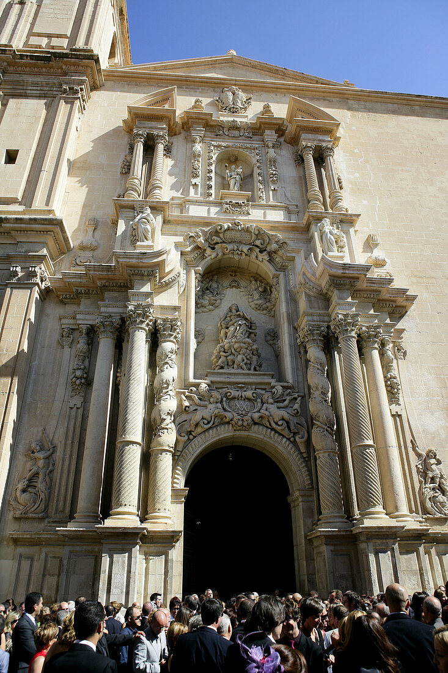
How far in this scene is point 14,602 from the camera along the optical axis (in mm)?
10555

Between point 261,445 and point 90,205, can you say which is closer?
point 261,445

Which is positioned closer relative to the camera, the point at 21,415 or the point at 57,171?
the point at 21,415

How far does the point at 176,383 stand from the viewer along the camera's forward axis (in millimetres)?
13102

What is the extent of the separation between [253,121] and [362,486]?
43.4ft

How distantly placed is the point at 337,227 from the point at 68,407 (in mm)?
9536

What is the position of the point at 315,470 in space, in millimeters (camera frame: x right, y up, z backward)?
(2258, -3311, -12359)

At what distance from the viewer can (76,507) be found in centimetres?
1155

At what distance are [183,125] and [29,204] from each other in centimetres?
635

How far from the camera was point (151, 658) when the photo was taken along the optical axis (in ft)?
16.0

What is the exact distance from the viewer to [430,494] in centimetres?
1255

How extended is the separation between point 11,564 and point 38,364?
4.79 metres

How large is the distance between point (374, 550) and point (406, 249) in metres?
9.75

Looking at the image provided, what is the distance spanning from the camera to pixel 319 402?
1252cm

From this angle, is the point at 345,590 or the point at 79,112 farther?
the point at 79,112

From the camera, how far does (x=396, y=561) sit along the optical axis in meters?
10.6

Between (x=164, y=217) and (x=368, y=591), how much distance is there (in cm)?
1124

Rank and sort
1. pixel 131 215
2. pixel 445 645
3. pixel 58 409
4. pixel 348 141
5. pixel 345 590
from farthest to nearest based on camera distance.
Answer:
pixel 348 141 → pixel 131 215 → pixel 58 409 → pixel 345 590 → pixel 445 645

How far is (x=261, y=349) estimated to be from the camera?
14.7 meters

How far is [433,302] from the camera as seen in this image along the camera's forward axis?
15.4 m

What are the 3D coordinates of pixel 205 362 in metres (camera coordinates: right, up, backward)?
(-0.53, -0.75, -14.34)

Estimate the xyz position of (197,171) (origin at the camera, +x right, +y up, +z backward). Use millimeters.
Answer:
(-893, 5487, -16547)

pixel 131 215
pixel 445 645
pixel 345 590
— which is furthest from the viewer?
pixel 131 215
